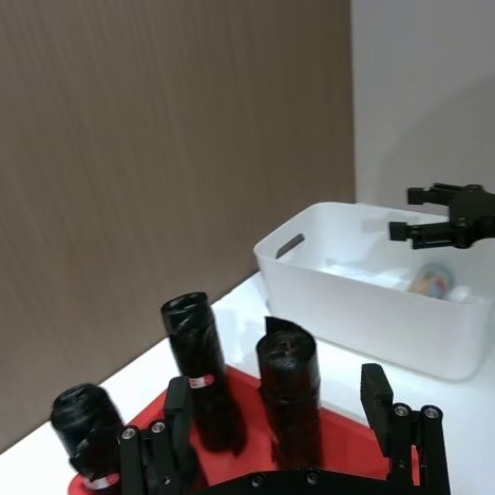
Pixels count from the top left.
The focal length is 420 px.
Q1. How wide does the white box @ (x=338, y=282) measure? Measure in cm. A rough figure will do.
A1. 30 cm.

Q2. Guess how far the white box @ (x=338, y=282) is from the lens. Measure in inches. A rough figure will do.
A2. 19 in.

